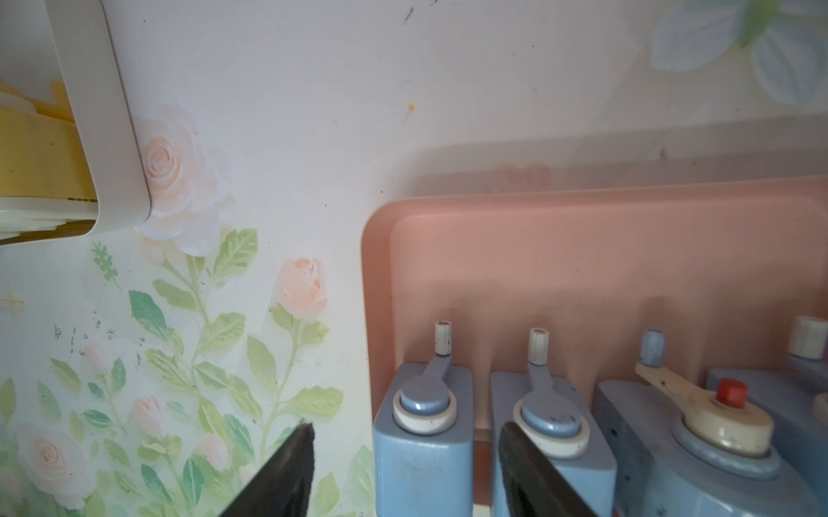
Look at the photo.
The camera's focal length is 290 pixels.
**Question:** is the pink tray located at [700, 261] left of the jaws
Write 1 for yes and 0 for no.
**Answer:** 0

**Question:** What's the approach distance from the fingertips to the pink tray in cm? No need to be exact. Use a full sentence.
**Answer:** Moving straight along its axis, the tool tip reaches the level of the pink tray after 10 cm.

